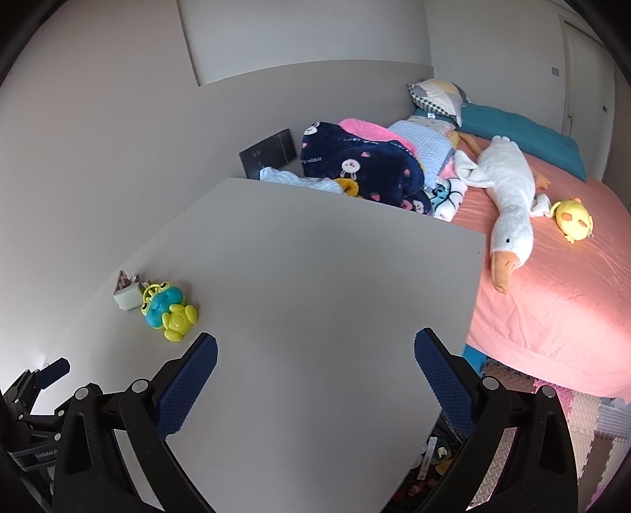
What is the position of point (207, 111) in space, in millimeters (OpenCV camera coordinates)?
(-213, -304, 371)

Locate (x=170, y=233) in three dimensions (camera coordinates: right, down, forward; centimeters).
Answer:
(-25.4, -5.6, 36.8)

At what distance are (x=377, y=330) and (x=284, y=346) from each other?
81 millimetres

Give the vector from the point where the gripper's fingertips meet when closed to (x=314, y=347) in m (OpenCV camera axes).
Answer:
(-0.002, 0.032, 0.066)

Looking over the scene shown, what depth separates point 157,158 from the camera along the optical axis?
33.2 centimetres

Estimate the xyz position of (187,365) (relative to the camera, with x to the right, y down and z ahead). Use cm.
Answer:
(-5.0, 3.9, 7.9)

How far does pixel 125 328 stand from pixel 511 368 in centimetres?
120.3

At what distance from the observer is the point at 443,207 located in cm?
62.6

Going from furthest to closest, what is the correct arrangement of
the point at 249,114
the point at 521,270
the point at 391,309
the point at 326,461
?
the point at 521,270 → the point at 249,114 → the point at 391,309 → the point at 326,461

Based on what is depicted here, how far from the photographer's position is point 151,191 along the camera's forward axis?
1.144 feet

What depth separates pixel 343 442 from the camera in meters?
0.14

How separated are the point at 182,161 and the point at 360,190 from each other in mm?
361

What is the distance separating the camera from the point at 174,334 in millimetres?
211

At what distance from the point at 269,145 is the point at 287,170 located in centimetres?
9.4

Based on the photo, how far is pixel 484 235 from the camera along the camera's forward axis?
246 mm

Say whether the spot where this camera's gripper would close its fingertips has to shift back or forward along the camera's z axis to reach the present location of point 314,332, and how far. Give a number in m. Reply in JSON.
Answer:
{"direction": "forward", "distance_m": 0.076}

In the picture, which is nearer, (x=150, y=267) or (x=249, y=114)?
(x=150, y=267)

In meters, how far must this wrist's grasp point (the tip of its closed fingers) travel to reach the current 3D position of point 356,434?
0.09

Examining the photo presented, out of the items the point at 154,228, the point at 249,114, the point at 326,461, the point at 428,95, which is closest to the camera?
the point at 326,461

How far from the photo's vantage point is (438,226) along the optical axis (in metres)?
0.27

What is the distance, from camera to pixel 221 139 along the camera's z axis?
0.43 metres

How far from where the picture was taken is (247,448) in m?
0.14

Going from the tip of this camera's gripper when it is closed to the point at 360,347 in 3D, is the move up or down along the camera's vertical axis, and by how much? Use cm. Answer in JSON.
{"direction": "down", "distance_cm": 3.1}

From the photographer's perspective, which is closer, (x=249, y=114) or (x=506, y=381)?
(x=249, y=114)

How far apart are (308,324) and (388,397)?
0.09 metres

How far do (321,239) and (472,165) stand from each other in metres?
0.81

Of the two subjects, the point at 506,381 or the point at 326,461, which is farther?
the point at 506,381
